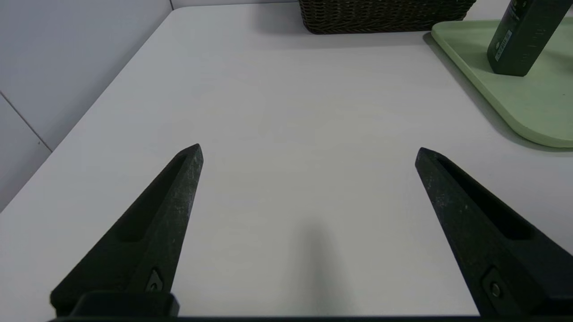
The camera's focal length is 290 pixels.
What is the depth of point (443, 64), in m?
0.360
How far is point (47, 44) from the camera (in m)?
0.286
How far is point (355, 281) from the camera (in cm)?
17.5
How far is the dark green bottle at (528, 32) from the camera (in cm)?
30.7
